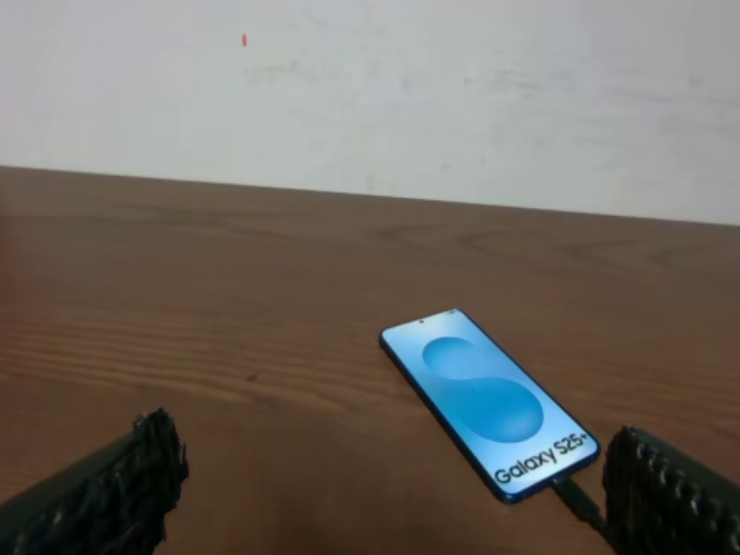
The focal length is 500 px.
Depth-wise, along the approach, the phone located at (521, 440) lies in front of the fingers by 15.5 centimetres.
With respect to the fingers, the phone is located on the right.
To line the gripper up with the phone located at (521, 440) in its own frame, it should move 7.7 centimetres to the right and 14.6 centimetres down.
